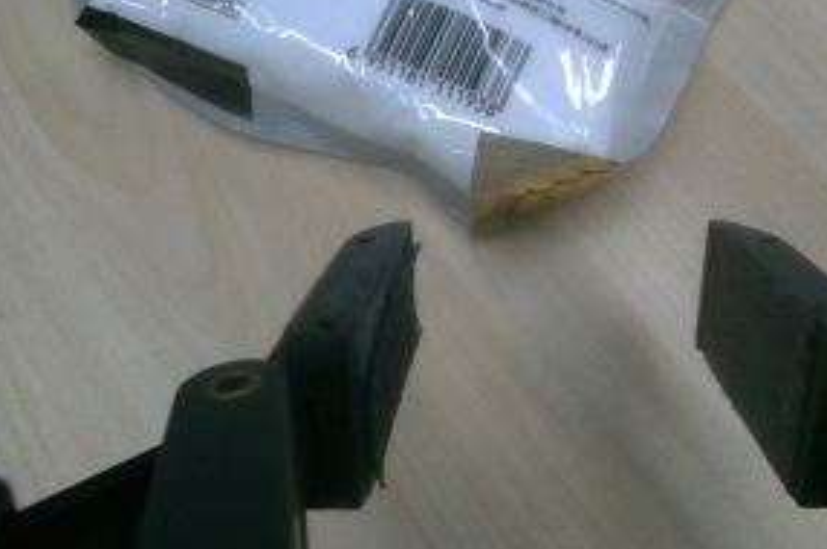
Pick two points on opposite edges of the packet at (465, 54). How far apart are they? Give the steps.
Actual span ≈ 14.1 cm
Edge pixels: (117, 54), (698, 54)
Span in the image = 698 - 117 = 581 px
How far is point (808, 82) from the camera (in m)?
0.152
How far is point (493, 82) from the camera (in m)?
0.127
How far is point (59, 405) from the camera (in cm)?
13.7
